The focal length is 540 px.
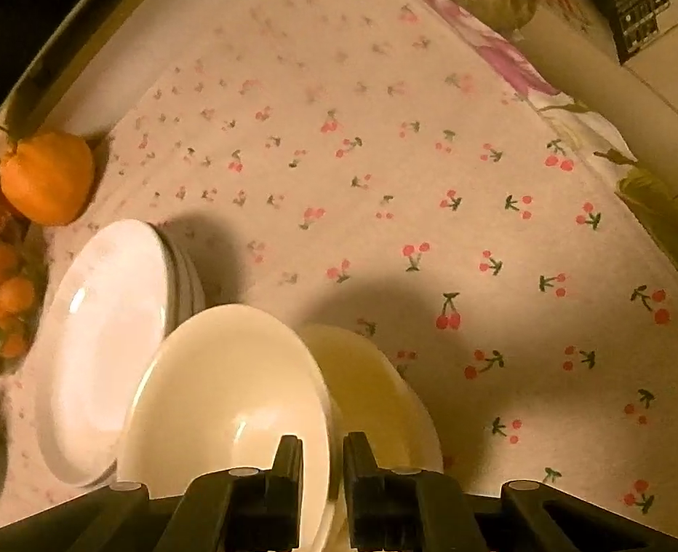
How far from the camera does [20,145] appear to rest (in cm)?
42.6

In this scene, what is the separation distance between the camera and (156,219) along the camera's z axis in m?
0.388

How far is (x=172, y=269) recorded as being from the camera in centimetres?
27.8

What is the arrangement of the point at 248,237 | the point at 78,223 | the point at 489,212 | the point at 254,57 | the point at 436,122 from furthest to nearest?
1. the point at 78,223
2. the point at 254,57
3. the point at 248,237
4. the point at 436,122
5. the point at 489,212

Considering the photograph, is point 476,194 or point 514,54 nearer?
point 476,194

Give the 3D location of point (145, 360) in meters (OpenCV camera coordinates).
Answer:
(-0.117, 0.050, 0.313)

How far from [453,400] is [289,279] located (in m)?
0.116

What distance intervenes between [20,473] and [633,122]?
705 mm

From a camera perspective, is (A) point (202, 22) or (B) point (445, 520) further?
(A) point (202, 22)

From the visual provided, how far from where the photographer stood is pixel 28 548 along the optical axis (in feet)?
0.194

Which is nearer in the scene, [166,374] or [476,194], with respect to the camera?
[166,374]

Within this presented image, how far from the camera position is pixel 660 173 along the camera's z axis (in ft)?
1.589

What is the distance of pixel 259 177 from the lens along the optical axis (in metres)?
0.337

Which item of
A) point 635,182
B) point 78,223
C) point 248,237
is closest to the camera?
point 635,182

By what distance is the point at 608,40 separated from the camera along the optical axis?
1.723 ft

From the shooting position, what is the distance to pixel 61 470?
0.294 meters

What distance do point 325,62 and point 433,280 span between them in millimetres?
183

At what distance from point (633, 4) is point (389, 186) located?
437 millimetres

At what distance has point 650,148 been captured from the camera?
498mm

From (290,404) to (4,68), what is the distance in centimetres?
41.1

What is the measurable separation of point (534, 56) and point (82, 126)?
53.8cm

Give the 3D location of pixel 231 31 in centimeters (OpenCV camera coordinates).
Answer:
(-9.2, -21.5, 43.7)

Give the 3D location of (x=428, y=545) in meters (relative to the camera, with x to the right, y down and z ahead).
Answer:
(0.013, 0.037, 0.068)
